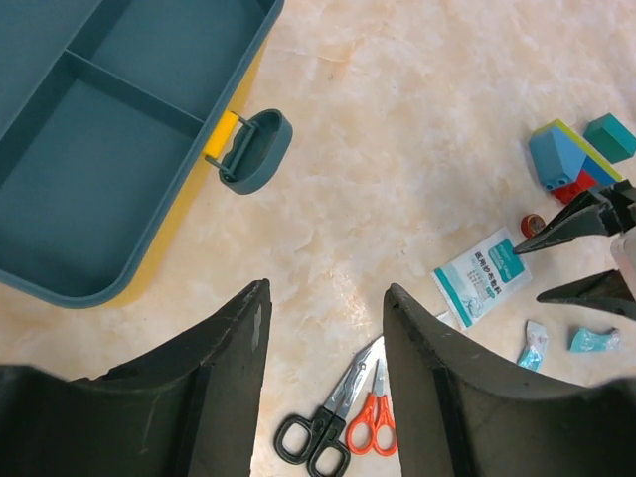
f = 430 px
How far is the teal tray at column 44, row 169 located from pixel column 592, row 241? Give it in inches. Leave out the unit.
19.5
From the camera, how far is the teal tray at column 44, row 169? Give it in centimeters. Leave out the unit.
21.4
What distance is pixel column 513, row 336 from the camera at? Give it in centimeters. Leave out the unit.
40.2
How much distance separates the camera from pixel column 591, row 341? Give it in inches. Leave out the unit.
16.5
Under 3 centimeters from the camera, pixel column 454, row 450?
no
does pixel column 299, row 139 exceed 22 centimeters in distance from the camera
yes
